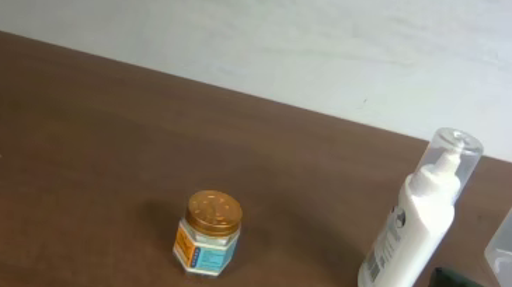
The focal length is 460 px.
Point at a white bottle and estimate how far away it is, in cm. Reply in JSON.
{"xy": [420, 219], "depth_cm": 28.1}
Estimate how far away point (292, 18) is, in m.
0.576
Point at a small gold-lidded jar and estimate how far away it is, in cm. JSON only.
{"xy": [208, 235], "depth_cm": 30.3}
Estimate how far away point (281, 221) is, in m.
0.399
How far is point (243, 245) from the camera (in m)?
0.362
